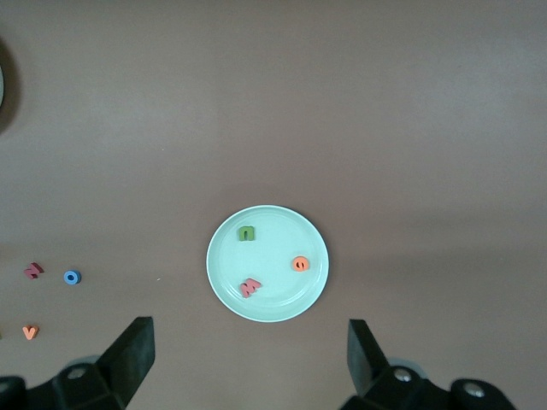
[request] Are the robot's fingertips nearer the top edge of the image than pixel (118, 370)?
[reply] Yes.
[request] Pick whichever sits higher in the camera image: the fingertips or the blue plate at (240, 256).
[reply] The blue plate at (240, 256).
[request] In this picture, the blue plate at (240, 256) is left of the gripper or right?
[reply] Left.
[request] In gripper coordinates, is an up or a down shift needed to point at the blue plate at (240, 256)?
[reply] Down.
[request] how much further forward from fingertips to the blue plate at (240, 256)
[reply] 38.9 centimetres forward.
